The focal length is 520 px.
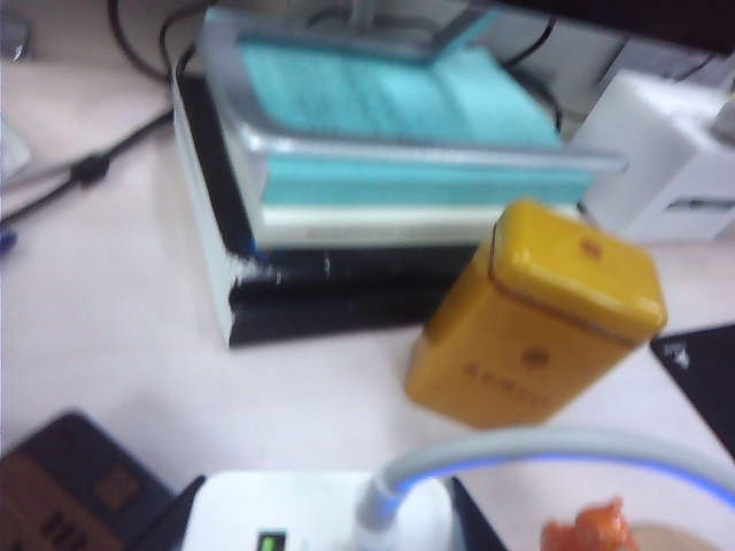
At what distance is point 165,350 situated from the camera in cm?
29.5

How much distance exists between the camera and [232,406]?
28.6 cm

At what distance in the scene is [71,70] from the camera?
43.4cm

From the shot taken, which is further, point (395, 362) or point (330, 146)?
point (395, 362)

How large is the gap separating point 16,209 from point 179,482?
0.669 feet

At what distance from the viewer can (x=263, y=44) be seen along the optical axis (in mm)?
363

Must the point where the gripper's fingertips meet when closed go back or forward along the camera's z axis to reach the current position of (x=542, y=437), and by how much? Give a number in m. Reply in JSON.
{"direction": "back", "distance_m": 0.021}

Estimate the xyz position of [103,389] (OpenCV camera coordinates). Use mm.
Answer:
(-141, 58, 270)

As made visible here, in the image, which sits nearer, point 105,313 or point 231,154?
point 105,313

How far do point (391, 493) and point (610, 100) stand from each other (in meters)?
0.54

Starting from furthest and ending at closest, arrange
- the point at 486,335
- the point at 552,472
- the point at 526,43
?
the point at 526,43, the point at 552,472, the point at 486,335

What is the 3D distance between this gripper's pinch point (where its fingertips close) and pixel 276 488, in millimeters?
11

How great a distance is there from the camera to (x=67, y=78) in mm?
425

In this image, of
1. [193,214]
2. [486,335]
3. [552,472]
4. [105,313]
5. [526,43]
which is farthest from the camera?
[526,43]

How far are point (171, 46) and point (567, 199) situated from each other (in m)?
0.35

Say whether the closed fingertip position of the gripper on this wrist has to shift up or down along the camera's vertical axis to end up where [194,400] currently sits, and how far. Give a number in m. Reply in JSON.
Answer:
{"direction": "down", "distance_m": 0.028}

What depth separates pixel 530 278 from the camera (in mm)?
239

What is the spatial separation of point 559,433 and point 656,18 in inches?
16.07

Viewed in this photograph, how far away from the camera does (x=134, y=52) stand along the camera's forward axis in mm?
438

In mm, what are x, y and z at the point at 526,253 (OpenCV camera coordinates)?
(69, -11, 241)

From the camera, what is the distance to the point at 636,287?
24.8cm

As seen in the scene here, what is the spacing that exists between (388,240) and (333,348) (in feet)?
0.26

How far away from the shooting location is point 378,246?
1.110 ft

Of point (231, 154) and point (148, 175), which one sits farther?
point (148, 175)

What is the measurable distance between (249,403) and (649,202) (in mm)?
410

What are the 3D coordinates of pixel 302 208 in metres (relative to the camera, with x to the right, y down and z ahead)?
(-0.044, -0.040, 0.303)

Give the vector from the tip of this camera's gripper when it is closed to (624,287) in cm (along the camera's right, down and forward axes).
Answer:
(12.5, -3.3, 15.0)
